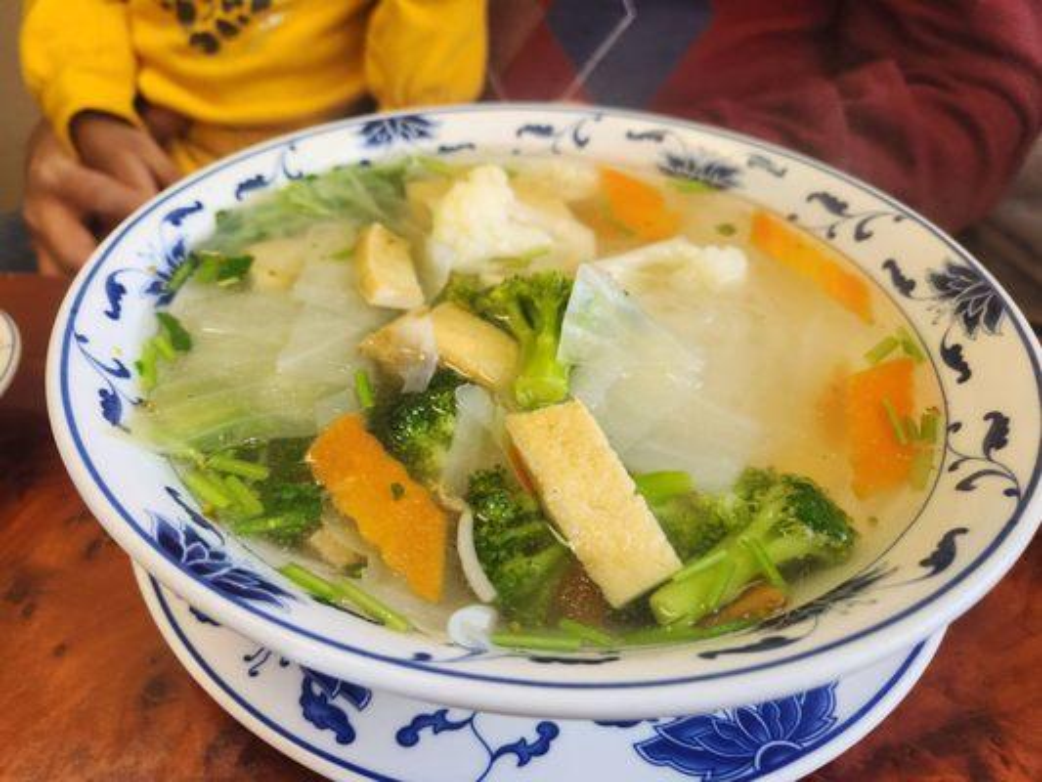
How far is the broccoli floret at (x=759, y=544) from where the picture was taken, in mm? Answer in JSON.

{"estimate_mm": 294}

How far does the broccoli floret at (x=759, y=544) sit from the carrot slice at (x=384, y=503), in mm? Answer in JSON.

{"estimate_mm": 84}

how far apart the sliced cabbage at (x=622, y=360) and the leafy green vegetable at (x=315, y=204)
(in mm) Answer in JSON.

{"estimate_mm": 125}

distance from camera to the leafy green vegetable at (x=315, y=204), in mm? Answer in JSON.

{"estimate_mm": 410}

